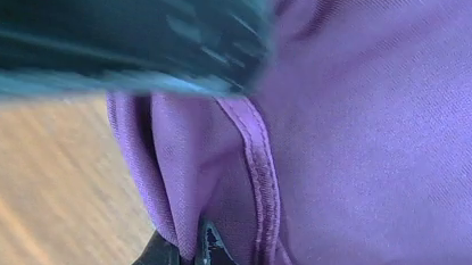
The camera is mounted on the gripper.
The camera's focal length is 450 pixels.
(1) Are the gripper fingertips closer than 3 cm to the cloth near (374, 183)? Answer yes or no.
Solution: no
